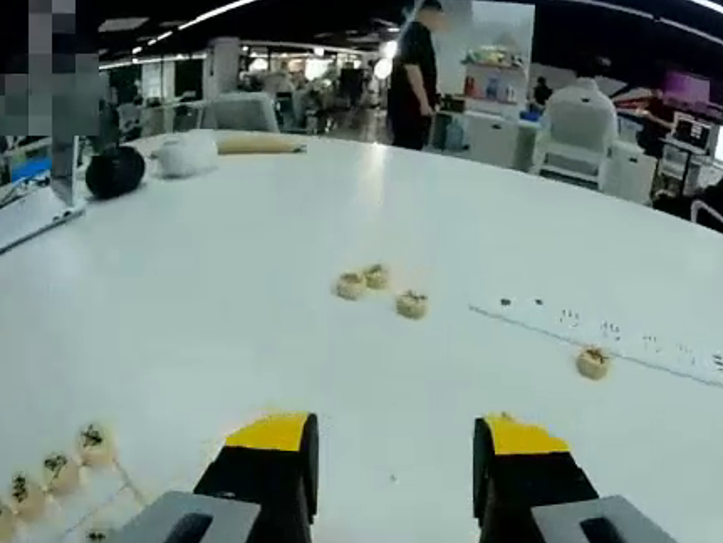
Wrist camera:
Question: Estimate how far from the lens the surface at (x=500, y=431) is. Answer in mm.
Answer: Around 93 millimeters.

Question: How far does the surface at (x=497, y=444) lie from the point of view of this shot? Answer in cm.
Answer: Around 8.6 centimeters.

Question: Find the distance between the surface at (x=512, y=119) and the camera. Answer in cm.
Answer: Around 278.1 centimeters.

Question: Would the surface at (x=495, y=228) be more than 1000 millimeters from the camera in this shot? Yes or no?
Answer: No.

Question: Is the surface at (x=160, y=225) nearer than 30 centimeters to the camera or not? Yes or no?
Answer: No.

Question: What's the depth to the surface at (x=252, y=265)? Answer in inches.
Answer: Around 13.9 inches.

